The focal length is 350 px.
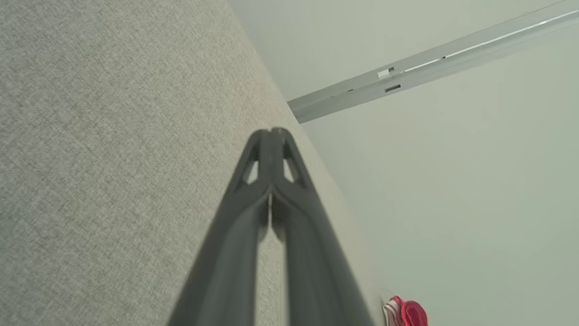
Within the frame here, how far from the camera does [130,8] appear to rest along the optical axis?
0.675ft

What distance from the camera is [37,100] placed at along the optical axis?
0.141 metres

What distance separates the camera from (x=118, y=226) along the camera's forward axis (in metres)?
0.169

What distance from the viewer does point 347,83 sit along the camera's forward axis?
779mm

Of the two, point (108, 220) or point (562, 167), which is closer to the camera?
point (108, 220)

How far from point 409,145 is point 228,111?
0.659 m

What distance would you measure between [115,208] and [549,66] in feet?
2.631

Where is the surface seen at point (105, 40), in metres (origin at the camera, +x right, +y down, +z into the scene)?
(-0.106, -0.071, 0.182)

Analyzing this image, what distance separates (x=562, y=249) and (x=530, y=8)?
26.63 inches

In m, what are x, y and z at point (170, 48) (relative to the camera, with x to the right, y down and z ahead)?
(-0.086, -0.083, 0.234)

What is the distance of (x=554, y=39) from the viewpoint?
0.637m

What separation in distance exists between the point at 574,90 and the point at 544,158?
173 mm

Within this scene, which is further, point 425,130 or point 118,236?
point 425,130

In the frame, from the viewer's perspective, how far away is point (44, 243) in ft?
0.448

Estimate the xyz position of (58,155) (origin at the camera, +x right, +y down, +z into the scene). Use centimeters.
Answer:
(-10.5, -0.3, 14.7)

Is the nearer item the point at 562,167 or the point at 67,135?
the point at 67,135

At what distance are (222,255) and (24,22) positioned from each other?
158 mm

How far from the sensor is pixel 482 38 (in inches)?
25.86

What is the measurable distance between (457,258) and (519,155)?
0.375m

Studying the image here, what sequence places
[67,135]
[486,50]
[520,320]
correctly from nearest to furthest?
[67,135] → [486,50] → [520,320]

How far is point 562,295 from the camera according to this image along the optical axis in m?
1.089

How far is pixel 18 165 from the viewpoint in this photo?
0.131 metres

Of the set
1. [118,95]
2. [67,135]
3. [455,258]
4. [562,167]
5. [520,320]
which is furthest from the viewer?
[520,320]
